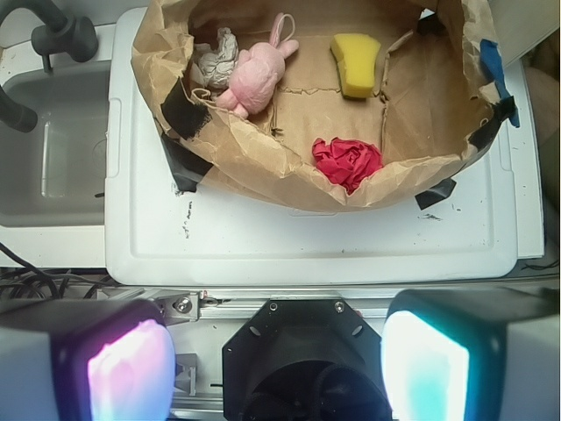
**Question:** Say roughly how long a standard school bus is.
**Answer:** A full-size school bus is roughly 11 to 14 metres long.

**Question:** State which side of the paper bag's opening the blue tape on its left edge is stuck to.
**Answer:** The blue tape is on the right edge, not the left.

**Question:** distance camera the sponge appeared there at pixel (x=354, y=64)
I need it in m. Tell me briefly.
**Answer:** Approximately 0.254 m.

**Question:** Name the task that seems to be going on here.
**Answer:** Picking items from a paper bag

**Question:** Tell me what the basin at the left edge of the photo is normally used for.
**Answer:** It is a sink, normally used for washing things with running water.

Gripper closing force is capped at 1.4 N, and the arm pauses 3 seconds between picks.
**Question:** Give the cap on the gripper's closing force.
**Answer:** 1.4 N

**Question:** Quick one: depth of the bunny at pixel (x=255, y=76), in m? Tell me briefly.
**Answer:** Roughly 0.241 m from the viewpoint.

**Question:** I need to know if the spot at pixel (x=256, y=167) is closer than 0.081 m to the camera. True or false?
**Answer:** false

**Question:** Depth of the spot at pixel (x=62, y=35) from the viewer, in m? Answer in a sentence.
**Answer:** I'd say 0.273 m.

